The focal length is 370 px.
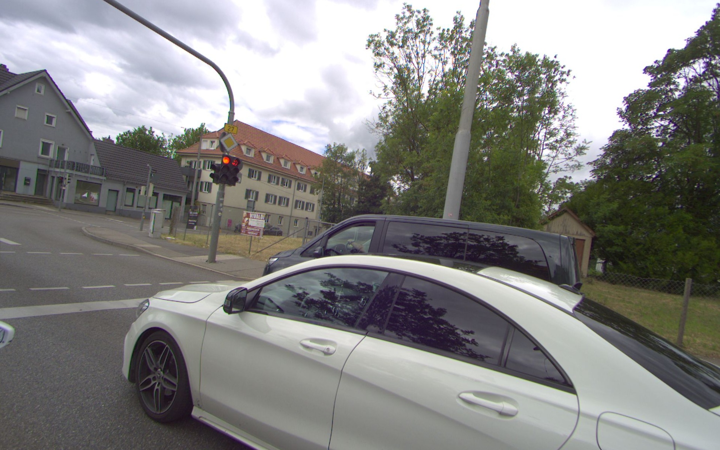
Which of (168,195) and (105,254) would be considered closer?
(105,254)

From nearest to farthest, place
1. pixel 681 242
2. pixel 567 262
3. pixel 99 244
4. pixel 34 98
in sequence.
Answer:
1. pixel 567 262
2. pixel 99 244
3. pixel 681 242
4. pixel 34 98

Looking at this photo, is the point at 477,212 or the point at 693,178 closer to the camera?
the point at 477,212

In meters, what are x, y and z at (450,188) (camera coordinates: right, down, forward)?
(2.30, -1.17, 9.55)

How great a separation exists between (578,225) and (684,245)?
497 cm

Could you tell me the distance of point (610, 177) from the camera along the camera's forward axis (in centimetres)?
2232

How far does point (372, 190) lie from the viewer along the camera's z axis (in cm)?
4651

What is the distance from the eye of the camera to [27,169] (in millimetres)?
34549

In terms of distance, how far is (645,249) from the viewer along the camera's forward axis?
786 inches

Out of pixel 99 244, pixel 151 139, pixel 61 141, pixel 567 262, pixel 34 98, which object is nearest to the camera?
pixel 567 262

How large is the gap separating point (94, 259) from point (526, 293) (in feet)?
35.5

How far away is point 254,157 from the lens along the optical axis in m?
53.0

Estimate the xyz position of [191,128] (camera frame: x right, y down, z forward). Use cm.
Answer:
(-2825, -1703, 6151)

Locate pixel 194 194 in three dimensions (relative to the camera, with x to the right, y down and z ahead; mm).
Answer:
(-20171, -4726, 44588)

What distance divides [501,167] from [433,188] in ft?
8.73

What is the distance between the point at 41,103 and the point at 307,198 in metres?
35.8

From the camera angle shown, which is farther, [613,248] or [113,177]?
[113,177]

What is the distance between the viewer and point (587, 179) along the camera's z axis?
2060cm

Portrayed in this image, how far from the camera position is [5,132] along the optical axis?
108ft

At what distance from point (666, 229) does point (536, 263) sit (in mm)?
20591

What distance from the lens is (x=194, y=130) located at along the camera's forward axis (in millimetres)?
62438

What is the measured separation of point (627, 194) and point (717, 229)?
4.75m

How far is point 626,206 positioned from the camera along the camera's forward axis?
20577 millimetres
